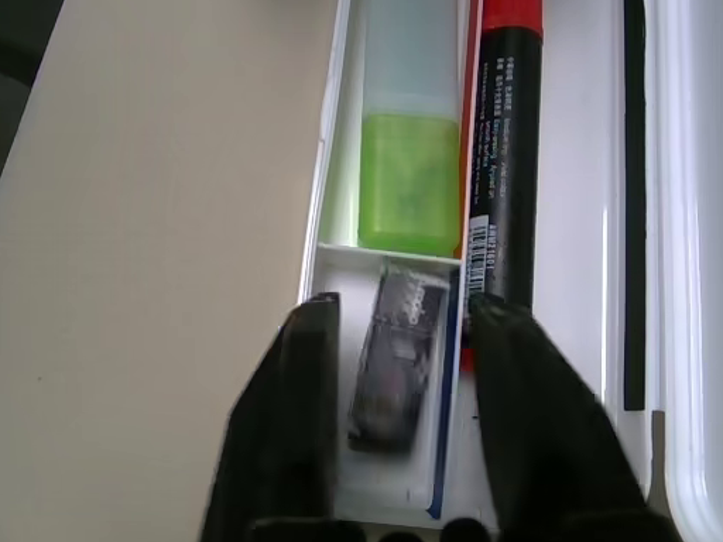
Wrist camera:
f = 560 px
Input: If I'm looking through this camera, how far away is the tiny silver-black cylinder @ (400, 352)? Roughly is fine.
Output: 5 inches.
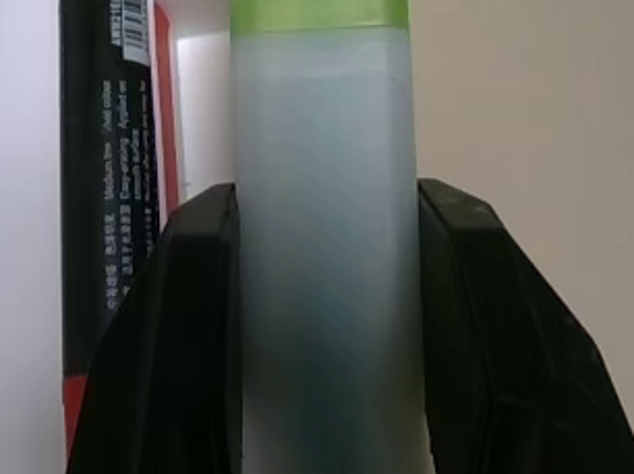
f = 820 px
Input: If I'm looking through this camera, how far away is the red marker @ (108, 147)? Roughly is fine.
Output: 5 inches.
